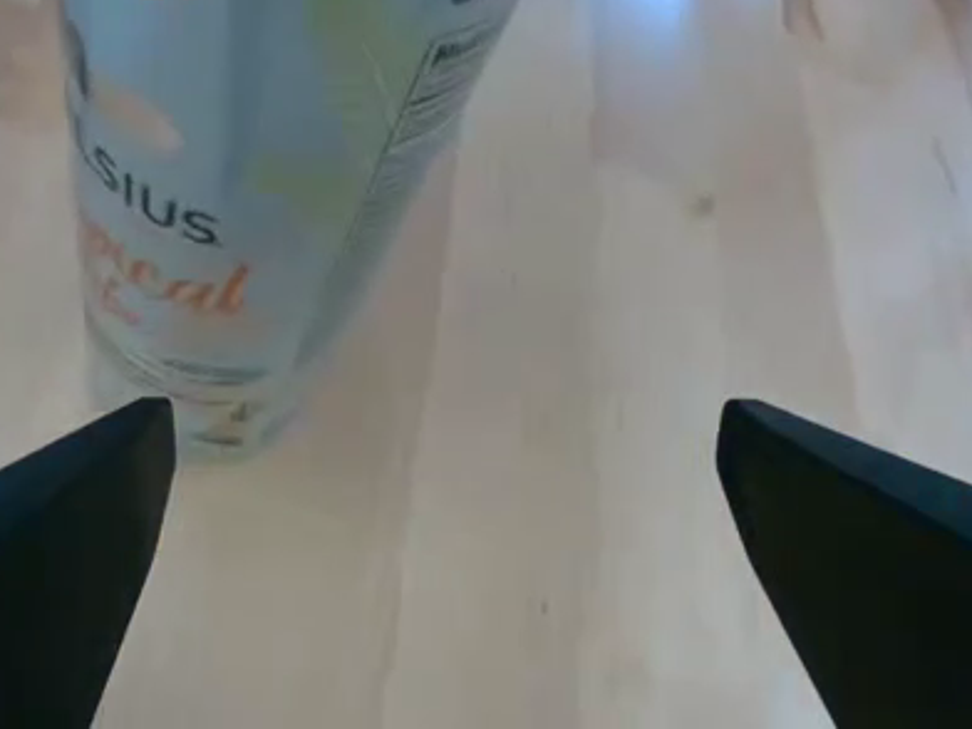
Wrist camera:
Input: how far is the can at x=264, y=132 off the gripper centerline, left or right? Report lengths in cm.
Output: About 2.2 cm to the left, I think.
